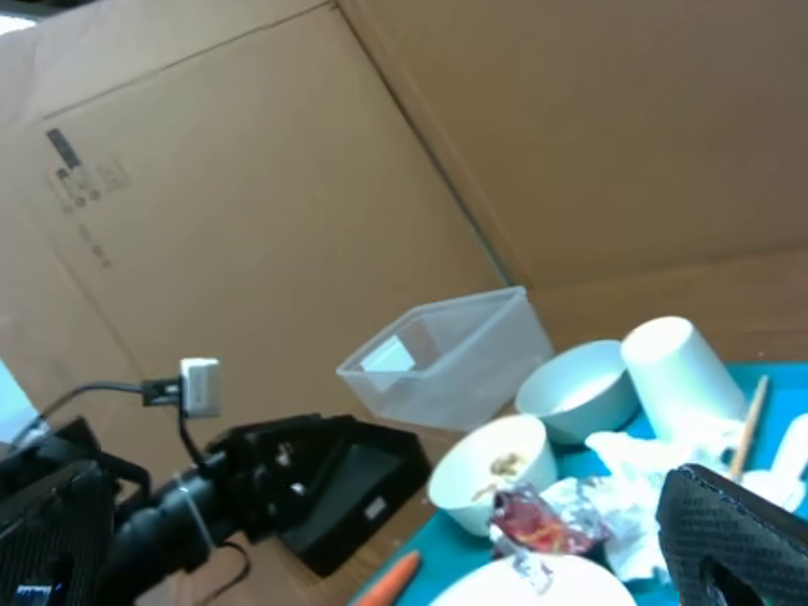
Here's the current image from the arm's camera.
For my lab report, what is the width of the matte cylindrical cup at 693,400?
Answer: 6.3cm.
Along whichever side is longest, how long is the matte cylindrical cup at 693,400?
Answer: 9.4cm.
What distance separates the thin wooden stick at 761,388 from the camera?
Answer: 44.3cm.
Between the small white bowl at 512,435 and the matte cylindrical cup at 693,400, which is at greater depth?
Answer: The small white bowl.
